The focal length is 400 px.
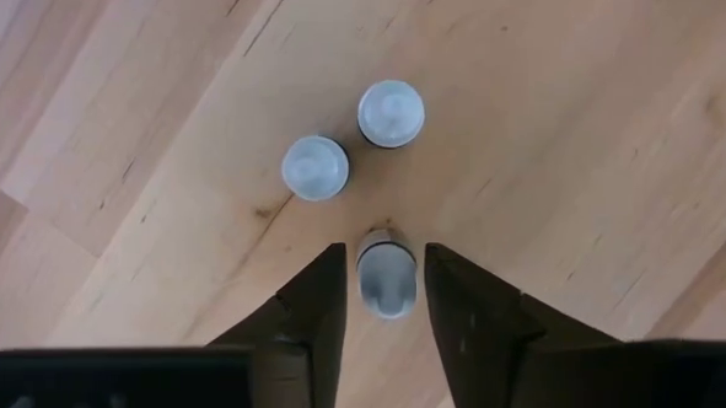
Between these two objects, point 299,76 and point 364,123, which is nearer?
point 364,123

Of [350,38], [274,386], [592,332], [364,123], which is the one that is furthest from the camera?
[350,38]

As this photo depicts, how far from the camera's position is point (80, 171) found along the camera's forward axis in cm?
14.0

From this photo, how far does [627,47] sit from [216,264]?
0.159 m

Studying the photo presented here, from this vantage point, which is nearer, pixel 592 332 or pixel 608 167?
pixel 592 332

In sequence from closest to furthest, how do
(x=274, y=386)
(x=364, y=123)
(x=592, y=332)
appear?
1. (x=274, y=386)
2. (x=592, y=332)
3. (x=364, y=123)

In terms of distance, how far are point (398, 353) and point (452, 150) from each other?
7.6cm

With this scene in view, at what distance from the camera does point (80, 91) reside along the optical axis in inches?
5.37

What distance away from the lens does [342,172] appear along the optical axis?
103 mm

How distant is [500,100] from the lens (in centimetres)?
13.5

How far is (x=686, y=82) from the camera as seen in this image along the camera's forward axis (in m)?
0.133

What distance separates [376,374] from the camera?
0.486ft

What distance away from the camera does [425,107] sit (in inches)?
5.34

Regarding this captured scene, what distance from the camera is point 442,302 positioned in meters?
0.096

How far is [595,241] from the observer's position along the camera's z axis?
140 mm

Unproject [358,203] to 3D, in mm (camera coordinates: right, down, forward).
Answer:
(-2, 0, 140)

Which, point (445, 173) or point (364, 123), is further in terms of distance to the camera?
point (445, 173)

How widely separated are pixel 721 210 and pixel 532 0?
9.7 cm

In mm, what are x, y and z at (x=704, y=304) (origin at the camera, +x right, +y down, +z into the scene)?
(121, 35, 142)

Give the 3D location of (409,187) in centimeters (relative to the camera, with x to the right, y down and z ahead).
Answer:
(1.6, -0.6, 13.9)

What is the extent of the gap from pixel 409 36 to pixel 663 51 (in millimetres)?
84

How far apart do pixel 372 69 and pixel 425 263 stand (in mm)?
67

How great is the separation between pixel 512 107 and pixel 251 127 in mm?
89
